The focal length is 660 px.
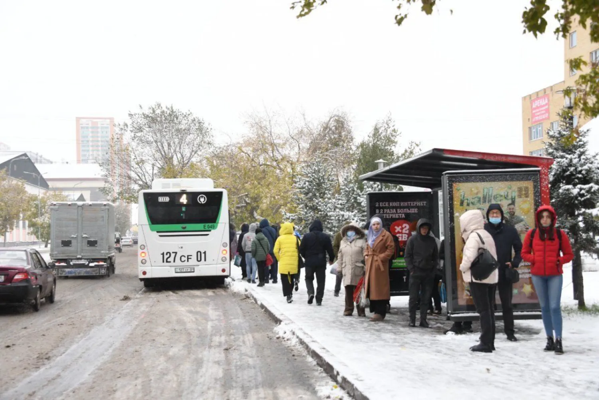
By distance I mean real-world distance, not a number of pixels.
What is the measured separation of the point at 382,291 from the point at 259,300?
4.52 meters

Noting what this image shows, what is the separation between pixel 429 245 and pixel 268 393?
479 cm

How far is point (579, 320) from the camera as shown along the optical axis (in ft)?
34.3

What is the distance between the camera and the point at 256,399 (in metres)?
6.35

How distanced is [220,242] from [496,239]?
12.2 m

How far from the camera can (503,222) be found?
902cm

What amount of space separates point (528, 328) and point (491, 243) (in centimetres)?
261

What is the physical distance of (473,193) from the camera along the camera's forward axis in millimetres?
9688

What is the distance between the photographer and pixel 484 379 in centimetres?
647

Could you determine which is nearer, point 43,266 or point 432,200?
point 432,200

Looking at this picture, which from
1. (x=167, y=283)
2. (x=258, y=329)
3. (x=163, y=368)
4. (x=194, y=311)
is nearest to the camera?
(x=163, y=368)

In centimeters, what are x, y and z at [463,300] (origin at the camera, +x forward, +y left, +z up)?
(962, -239, -146)

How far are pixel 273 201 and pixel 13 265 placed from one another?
92.8 feet

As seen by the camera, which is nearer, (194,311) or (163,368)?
(163,368)

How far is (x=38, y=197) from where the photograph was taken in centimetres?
7019

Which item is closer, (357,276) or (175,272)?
(357,276)

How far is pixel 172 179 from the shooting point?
21359 mm

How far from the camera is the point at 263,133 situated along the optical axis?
48.6 m

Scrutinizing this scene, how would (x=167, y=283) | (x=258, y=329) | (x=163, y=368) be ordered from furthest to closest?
(x=167, y=283)
(x=258, y=329)
(x=163, y=368)

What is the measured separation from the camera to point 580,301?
39.8ft

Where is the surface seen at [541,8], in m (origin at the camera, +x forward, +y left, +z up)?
(5.52, -2.02, 1.59)

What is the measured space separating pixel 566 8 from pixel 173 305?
12.0m

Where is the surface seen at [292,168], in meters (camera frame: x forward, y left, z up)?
(44.62, 0.44, 2.11)
